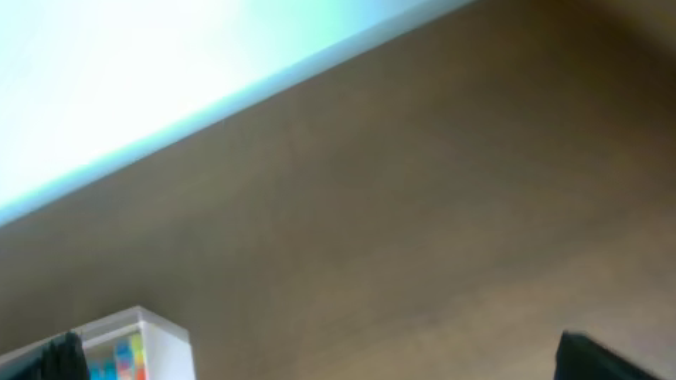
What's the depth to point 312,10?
669 millimeters.
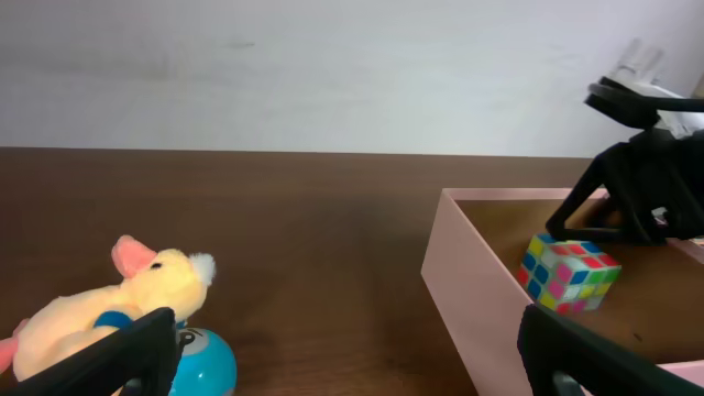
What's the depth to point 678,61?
670 millimeters.
